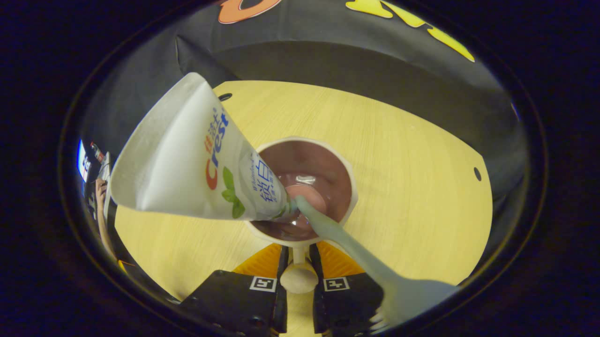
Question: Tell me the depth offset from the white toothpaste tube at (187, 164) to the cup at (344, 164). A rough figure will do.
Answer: Approximately 7 centimeters

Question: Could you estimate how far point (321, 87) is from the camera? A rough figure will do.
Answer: Approximately 35 centimeters

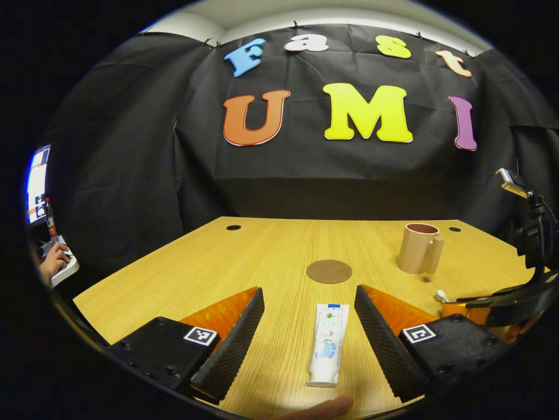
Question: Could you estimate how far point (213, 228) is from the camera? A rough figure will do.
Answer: Approximately 63 centimeters

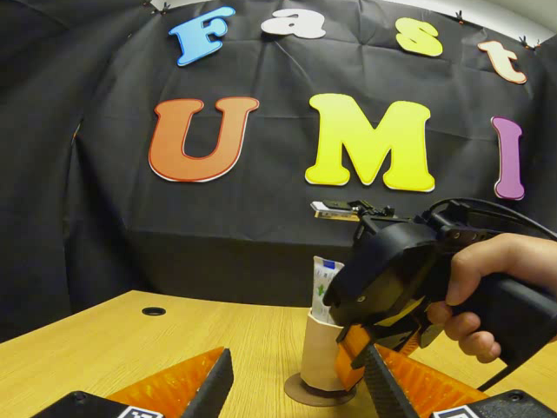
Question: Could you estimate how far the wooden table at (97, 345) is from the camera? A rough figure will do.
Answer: Approximately 31 centimeters

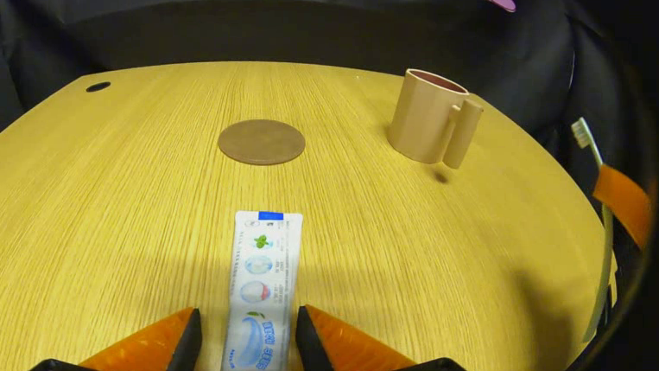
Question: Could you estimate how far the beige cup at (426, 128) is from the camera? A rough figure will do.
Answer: Approximately 30 centimeters

